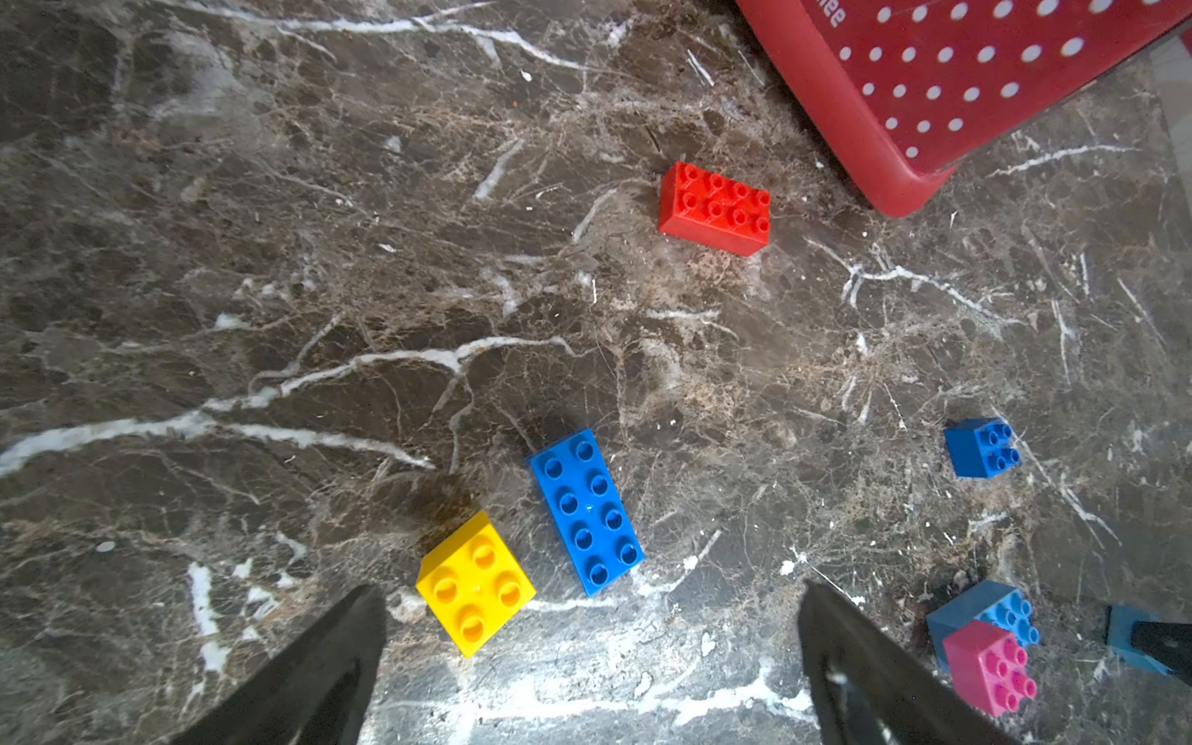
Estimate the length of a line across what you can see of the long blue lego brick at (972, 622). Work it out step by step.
True size ≈ 7.1 cm
Edges: (930, 636), (1031, 605)
Apparent size = sqrt((1031 - 930)^2 + (636 - 605)^2) = 106 px
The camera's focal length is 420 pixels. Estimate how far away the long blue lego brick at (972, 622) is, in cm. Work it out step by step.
Distance from the camera = focal length * true size / apparent size = 420 * 7.1 / 106 = 28.1 cm
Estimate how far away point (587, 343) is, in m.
0.22
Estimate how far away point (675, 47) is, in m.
0.27
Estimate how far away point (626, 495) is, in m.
0.22
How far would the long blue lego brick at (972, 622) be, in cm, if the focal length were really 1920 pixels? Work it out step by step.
Distance from the camera = focal length * true size / apparent size = 1920 * 7.1 / 106 = 128.6 cm
